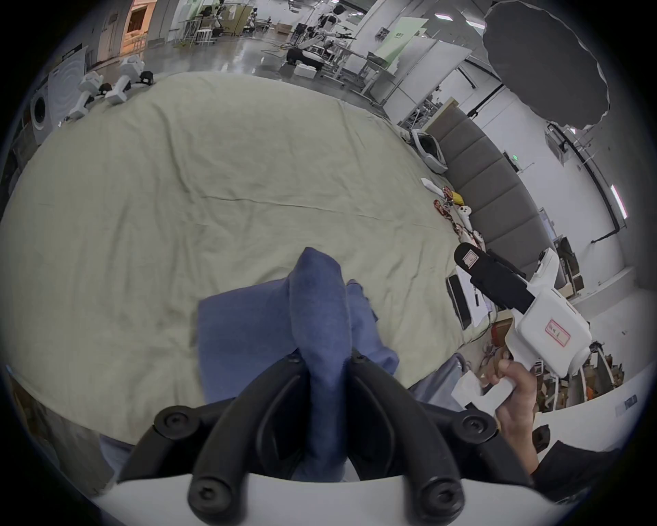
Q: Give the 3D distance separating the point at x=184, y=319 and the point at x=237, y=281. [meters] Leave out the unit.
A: 0.088
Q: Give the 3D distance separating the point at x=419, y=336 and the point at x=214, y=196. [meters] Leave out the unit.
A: 0.471
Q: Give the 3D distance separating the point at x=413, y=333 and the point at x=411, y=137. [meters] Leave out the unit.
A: 1.008
